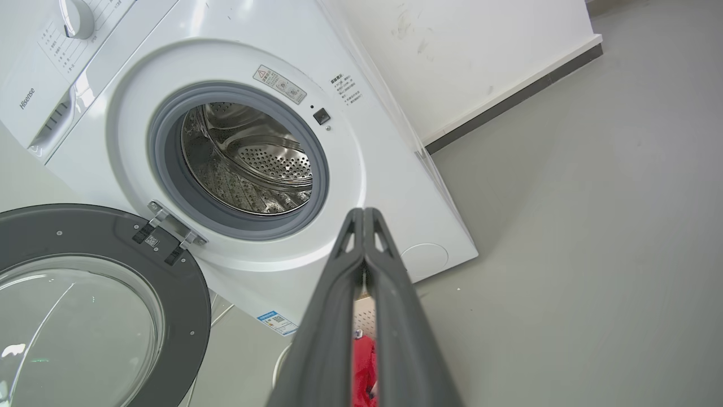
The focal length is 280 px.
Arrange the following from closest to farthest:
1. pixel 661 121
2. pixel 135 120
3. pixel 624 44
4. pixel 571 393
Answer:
1. pixel 571 393
2. pixel 135 120
3. pixel 661 121
4. pixel 624 44

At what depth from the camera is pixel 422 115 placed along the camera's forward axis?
106.0cm

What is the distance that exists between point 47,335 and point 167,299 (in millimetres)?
179

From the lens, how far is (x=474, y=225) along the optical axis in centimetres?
75.5

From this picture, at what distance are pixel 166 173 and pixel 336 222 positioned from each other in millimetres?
352

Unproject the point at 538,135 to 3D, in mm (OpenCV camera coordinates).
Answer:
(551, -198, 847)

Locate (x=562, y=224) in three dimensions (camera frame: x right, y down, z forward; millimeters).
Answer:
(448, 54, 605)

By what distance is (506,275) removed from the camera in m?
0.604

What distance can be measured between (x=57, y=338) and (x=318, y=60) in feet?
2.046

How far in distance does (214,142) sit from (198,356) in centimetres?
61.3

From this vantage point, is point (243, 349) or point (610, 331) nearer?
point (610, 331)

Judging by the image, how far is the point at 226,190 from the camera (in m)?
0.856

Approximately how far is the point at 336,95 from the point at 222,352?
1.076m

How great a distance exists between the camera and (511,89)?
99.2 centimetres

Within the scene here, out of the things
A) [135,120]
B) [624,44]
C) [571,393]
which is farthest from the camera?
[624,44]

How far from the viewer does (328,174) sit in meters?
0.542

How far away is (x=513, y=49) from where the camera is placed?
0.924 m

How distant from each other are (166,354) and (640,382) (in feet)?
2.615

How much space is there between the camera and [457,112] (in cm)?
104.8

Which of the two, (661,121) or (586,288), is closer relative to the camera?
(586,288)

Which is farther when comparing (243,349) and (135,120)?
(243,349)

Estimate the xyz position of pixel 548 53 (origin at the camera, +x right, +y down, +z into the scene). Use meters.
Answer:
(0.645, -0.497, 0.929)

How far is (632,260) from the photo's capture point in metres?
0.478
